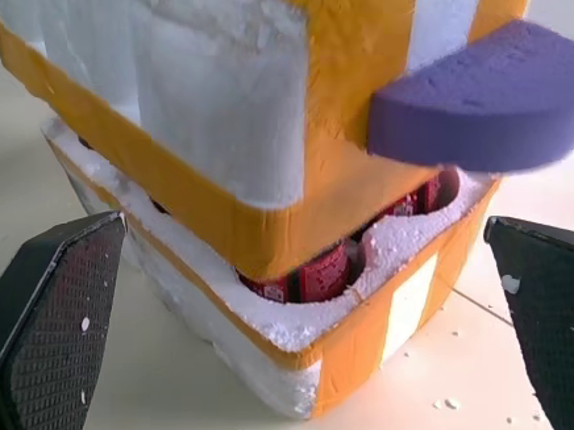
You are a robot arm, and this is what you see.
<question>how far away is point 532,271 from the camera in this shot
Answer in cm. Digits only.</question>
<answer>9.1</answer>
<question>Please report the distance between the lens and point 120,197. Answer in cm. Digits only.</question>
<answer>26.3</answer>
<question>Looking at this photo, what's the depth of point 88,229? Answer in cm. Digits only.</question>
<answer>7.9</answer>
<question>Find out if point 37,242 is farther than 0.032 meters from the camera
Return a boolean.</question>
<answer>true</answer>
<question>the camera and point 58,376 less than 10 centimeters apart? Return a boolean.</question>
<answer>true</answer>
